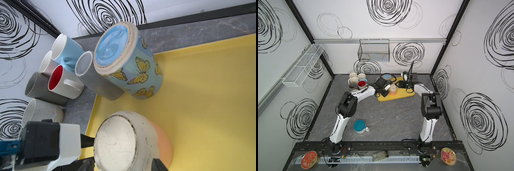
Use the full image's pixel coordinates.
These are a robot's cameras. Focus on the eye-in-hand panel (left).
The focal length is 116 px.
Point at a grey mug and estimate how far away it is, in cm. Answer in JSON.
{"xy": [97, 79], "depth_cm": 22.8}
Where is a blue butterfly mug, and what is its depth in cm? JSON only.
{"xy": [131, 63], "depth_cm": 15.7}
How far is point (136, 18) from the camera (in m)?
0.35
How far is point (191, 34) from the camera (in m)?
0.23
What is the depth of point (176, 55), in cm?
22.6
